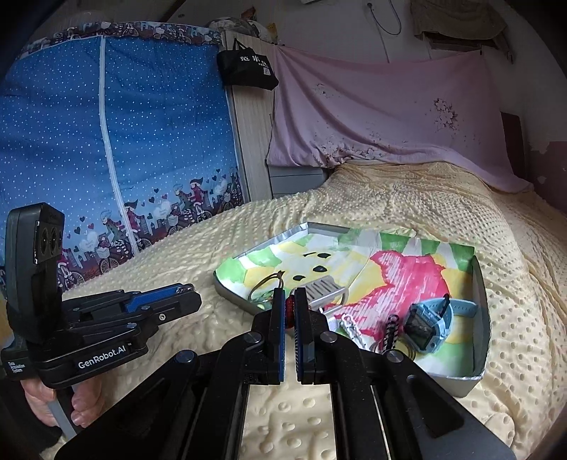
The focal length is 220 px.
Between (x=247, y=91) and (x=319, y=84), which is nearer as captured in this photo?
(x=247, y=91)

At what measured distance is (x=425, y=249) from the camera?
12.30 inches

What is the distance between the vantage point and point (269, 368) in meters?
0.067

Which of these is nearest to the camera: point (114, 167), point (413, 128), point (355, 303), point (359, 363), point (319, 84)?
point (359, 363)

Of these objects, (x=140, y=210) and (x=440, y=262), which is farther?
(x=140, y=210)

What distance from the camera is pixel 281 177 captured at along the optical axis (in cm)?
149.1

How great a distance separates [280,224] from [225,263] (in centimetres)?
23.7

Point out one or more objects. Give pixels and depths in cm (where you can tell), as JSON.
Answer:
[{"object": "gold hoop", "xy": [264, 281]}, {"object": "shallow grey tray", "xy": [479, 284]}, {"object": "silver comb clip", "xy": [324, 287], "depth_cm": 22.0}, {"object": "blue watch", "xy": [431, 324], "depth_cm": 15.6}, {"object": "black-and-white braided cord", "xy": [392, 331]}, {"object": "white chain", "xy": [351, 327]}]

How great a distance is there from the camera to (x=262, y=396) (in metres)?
0.157

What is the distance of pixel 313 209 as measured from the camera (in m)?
0.625

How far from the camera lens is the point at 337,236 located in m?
0.426

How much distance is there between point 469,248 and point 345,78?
5.217ft

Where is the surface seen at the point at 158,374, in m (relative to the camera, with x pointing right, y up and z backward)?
(-0.044, -0.047, -0.055)

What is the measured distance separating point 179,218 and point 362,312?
95.6 centimetres

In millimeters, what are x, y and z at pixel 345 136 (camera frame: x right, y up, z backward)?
(397, 666, -1271)

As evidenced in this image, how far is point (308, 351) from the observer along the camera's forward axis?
7.5 centimetres

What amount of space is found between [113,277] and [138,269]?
72 millimetres

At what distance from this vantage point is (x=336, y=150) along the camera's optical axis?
1.243 metres
